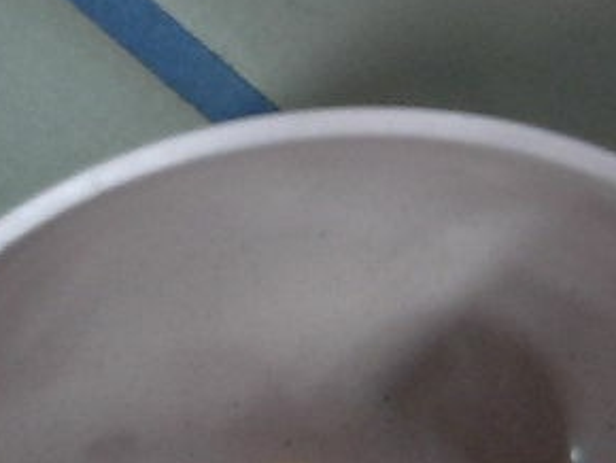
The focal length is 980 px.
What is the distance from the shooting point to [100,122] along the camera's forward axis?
0.581ft

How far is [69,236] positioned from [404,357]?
67 mm

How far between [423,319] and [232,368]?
0.035 meters

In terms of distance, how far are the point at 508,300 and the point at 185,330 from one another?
0.056 metres

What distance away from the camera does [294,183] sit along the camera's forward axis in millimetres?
156

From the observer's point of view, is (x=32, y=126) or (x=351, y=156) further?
(x=32, y=126)

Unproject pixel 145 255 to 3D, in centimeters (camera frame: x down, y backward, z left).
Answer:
(0.4, -16.1, 2.7)

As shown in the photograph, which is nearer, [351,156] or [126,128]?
[351,156]

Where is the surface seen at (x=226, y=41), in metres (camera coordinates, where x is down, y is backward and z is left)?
(-0.034, -0.175, 0.015)

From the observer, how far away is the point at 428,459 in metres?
0.186

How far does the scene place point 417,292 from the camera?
0.572ft

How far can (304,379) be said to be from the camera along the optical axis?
0.181m

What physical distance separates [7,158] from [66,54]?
0.072ft

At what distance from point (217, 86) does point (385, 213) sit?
4.1cm

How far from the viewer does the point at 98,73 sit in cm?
17.6

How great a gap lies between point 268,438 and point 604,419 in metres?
0.059

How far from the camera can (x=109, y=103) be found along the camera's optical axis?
0.177 m

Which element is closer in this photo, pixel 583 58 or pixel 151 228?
pixel 151 228

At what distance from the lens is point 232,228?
0.162 m

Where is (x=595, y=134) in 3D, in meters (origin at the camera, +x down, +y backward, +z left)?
(-0.018, -0.182, -0.052)

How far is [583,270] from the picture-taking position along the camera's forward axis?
15.6cm
